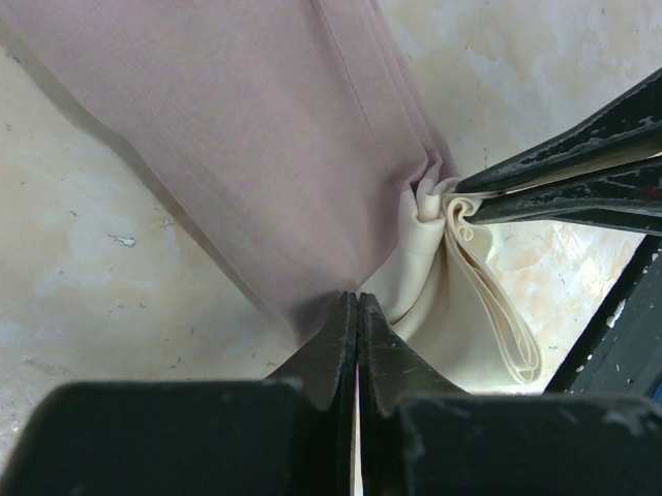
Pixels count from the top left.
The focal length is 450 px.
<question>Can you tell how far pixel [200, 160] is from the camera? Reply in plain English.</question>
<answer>In camera coordinates, pixel [200, 160] has a depth of 0.126 m.</answer>
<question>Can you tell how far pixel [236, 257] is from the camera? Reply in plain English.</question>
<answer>In camera coordinates, pixel [236, 257] has a depth of 0.136 m.</answer>
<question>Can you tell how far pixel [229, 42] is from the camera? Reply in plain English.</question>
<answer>In camera coordinates, pixel [229, 42] has a depth of 0.127 m.</answer>
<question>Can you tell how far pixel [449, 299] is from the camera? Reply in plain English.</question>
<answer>In camera coordinates, pixel [449, 299] has a depth of 0.143 m.</answer>
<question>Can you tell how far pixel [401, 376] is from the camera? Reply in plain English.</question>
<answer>In camera coordinates, pixel [401, 376] has a depth of 0.082 m.</answer>
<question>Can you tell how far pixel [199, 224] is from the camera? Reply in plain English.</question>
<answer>In camera coordinates, pixel [199, 224] has a depth of 0.132 m.</answer>
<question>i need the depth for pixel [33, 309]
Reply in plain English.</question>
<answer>Pixel [33, 309] has a depth from the camera of 0.121 m.</answer>
